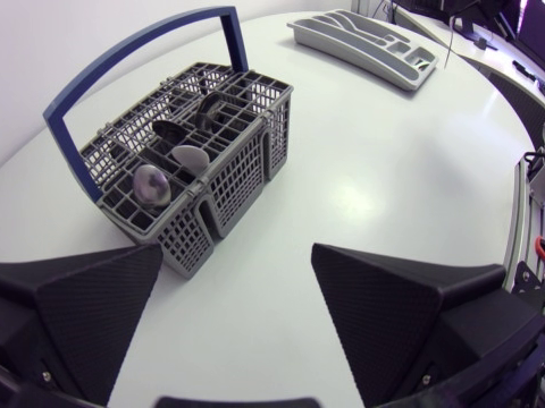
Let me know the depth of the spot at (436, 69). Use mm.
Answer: Depth: 549 millimeters.
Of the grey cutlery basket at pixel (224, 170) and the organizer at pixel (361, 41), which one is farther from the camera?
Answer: The organizer is deeper.
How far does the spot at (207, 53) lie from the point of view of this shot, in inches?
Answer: Depth: 21.8 inches.
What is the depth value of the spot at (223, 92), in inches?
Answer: About 9.8 inches from the camera.
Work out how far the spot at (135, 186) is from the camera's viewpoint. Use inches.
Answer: I'd estimate 6.4 inches.
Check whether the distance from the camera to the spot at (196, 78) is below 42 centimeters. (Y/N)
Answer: Y.
